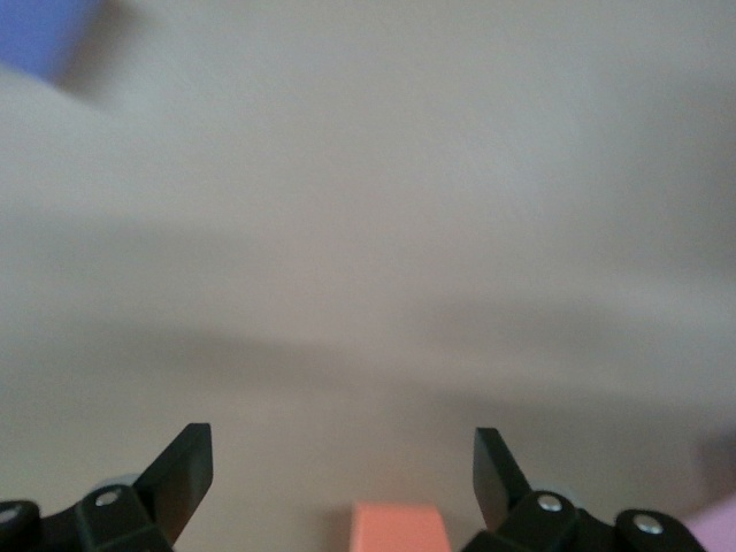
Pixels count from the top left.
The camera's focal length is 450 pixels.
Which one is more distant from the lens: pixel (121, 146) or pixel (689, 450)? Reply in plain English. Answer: Between pixel (121, 146) and pixel (689, 450), the greater distance from the camera belongs to pixel (689, 450).
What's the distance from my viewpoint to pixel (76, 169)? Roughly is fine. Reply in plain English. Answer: In this image, the depth of pixel (76, 169) is roughly 27 cm.
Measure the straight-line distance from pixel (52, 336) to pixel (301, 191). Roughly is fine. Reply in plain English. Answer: The distance of pixel (52, 336) from pixel (301, 191) is about 19 cm.
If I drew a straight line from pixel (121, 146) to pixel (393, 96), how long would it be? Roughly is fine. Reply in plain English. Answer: The distance separating pixel (121, 146) and pixel (393, 96) is roughly 17 cm.
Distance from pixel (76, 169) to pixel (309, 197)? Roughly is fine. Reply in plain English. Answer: In the real scene, pixel (309, 197) and pixel (76, 169) are separated by 14 cm, point to point.
